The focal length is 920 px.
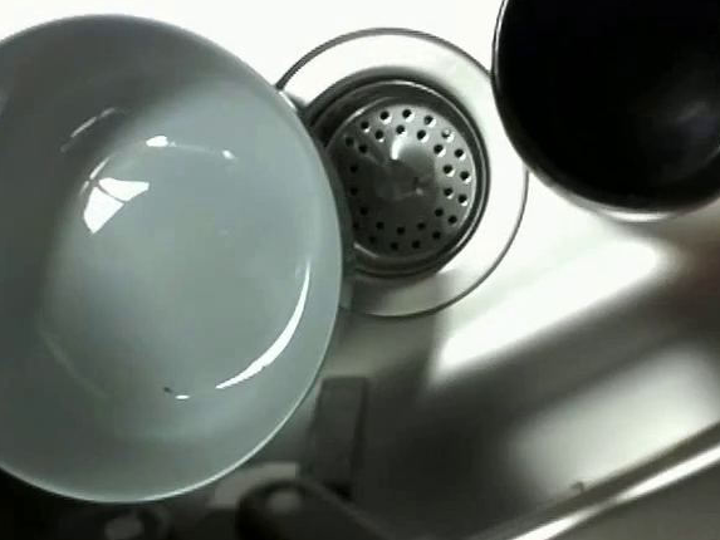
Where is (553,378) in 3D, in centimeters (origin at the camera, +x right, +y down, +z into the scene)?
(7.8, 4.4, 36.6)

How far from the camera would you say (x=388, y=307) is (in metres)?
0.386

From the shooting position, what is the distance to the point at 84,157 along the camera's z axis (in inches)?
15.68

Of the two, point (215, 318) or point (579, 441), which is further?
point (215, 318)

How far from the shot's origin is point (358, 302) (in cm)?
38.9

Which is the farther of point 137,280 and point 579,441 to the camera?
point 137,280

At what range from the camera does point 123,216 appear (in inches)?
15.95

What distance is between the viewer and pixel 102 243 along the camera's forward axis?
1.339 feet

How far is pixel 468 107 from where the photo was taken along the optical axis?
37.2 centimetres

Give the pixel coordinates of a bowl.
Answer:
(114, 253)

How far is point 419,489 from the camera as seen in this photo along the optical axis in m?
0.372

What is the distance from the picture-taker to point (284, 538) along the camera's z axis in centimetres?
10.8

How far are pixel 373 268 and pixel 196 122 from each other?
9.2cm

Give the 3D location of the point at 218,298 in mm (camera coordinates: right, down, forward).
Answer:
(-60, 12, 398)

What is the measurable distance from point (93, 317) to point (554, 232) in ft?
0.657

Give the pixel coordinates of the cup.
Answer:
[649, 52]

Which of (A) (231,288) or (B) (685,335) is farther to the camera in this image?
(A) (231,288)

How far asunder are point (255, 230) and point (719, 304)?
7.42 inches

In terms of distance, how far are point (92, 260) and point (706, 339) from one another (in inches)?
10.16
